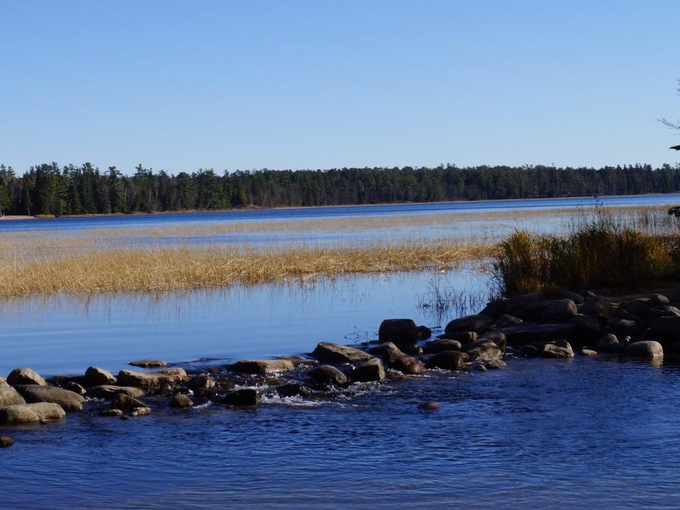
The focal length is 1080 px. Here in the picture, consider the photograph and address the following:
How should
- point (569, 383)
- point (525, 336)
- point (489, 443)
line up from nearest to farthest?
point (489, 443), point (569, 383), point (525, 336)

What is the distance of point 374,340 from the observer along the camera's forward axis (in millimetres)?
24479

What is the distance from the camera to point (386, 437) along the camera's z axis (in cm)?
1433

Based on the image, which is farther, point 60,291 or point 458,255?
point 458,255

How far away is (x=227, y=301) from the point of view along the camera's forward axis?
1249 inches

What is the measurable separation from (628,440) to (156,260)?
2837 centimetres

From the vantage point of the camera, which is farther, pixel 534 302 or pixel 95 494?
pixel 534 302

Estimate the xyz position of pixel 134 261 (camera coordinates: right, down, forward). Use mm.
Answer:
(-7721, 269, 40236)

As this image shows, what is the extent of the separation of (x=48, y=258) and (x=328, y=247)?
44.4ft

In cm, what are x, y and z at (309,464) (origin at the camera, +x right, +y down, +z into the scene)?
(-38, 242, 1288)

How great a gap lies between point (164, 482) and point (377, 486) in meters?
2.33

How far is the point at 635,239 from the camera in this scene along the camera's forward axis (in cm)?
3006

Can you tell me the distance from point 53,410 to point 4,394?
0.84 metres

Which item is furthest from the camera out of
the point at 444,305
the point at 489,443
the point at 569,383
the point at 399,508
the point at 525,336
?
the point at 444,305

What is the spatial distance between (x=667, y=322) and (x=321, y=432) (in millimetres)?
10336

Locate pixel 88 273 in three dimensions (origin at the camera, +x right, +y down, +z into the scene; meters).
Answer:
(-8.77, 0.67, 37.19)

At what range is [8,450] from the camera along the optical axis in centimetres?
1376

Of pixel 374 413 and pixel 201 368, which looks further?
pixel 201 368

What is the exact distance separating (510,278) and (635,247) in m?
3.29

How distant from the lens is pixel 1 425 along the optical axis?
15438 mm

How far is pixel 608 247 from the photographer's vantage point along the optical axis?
2969 cm

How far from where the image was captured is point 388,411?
16165 mm

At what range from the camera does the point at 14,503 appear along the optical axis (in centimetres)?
1113
